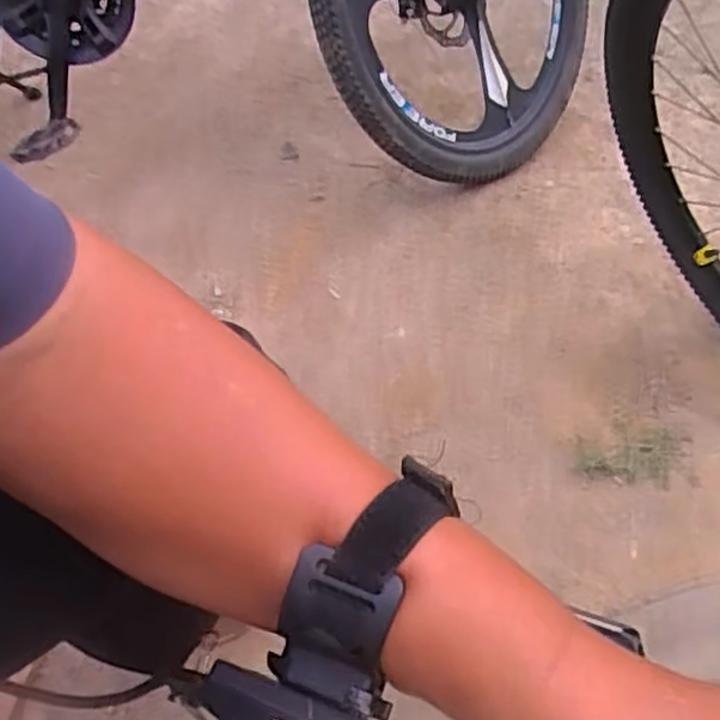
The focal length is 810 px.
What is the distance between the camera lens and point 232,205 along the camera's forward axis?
4.204 ft

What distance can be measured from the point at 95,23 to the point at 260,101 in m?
0.367

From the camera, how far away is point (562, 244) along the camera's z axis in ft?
3.794

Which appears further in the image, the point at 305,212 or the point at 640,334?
the point at 305,212

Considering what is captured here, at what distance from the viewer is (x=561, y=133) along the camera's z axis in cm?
131.2

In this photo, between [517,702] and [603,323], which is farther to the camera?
[603,323]

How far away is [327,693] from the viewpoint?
277 mm

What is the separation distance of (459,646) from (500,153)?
3.591 feet

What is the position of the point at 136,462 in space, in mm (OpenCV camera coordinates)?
(-71, 33, 273)

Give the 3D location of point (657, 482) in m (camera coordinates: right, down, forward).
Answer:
(0.340, 0.139, 0.886)

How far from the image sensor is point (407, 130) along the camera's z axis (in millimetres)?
1123

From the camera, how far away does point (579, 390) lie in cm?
98.4

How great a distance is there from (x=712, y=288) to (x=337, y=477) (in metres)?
0.863

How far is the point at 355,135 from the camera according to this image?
1.325 metres

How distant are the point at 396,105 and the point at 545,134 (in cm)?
30.3

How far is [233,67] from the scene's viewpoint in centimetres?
142.9

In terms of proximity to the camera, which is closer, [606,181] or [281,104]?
[606,181]

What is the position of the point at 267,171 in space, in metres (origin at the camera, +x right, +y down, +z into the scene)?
(-0.140, -0.299, 1.302)

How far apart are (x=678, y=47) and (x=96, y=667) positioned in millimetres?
838

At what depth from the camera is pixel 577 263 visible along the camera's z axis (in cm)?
112.7

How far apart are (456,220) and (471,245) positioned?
0.191ft

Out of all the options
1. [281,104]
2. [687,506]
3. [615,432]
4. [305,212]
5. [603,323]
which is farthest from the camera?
[281,104]

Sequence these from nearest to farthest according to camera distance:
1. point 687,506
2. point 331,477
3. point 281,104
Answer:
point 331,477
point 687,506
point 281,104
